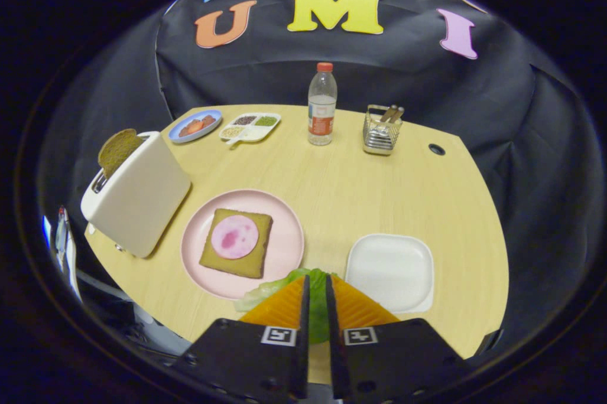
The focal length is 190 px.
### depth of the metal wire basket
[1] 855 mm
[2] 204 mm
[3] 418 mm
[3]

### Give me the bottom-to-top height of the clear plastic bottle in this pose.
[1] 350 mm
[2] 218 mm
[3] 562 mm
[2]

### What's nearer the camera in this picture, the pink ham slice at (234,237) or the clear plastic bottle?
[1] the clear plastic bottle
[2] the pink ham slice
[2]

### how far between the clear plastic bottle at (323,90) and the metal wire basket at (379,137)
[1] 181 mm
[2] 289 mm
[1]

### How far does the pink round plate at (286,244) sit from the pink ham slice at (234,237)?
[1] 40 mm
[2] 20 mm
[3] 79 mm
[3]

